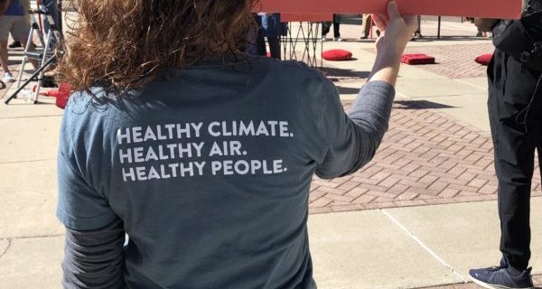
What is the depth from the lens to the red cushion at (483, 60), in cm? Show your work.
Opposite edges: (474, 59), (491, 59)
True size parallel to the image plane ≈ 29.1 cm
Size in pixels = 491 − 474 = 17 px
Focal length ≈ 660 px
Distance = focal length × true size ÷ size in pixels = 660 × 29.1 ÷ 17 = 1129.8 cm
